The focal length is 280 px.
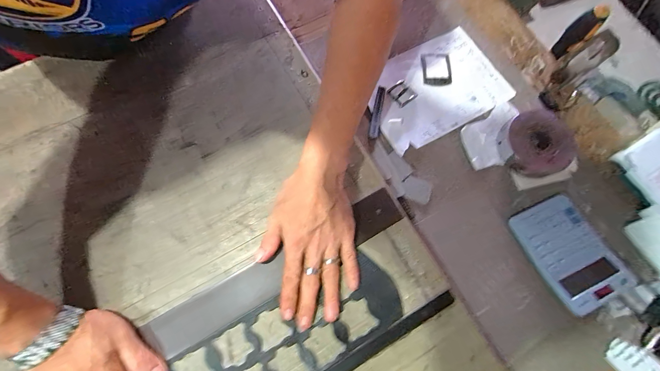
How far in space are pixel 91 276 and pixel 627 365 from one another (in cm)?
65.3

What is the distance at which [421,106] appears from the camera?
42.5 cm

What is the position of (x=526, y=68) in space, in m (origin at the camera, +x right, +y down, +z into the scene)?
(0.302, -0.180, 0.437)

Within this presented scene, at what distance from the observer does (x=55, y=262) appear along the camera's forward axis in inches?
13.37

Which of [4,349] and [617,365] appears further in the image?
[617,365]

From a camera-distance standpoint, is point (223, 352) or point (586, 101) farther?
point (586, 101)

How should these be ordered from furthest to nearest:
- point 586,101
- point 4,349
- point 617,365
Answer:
point 586,101, point 617,365, point 4,349

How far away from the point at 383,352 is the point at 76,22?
42.0 centimetres

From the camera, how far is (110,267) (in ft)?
1.109

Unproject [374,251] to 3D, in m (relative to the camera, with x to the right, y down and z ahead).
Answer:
(0.056, 0.083, 0.356)

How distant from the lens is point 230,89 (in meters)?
0.412

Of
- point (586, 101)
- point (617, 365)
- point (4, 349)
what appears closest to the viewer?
point (4, 349)

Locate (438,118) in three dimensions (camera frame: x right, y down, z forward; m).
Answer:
(0.160, -0.099, 0.418)

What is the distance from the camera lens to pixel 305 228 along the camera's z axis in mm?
316

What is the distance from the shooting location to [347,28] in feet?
1.053

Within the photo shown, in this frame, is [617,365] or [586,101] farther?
[586,101]

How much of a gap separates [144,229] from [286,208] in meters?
0.185

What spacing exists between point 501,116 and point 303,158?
309 mm

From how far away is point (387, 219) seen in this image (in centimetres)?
36.7

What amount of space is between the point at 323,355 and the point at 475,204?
0.278m

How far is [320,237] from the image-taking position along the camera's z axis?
1.066ft

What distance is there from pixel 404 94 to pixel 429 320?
0.312 meters

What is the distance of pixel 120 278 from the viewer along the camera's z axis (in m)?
0.334
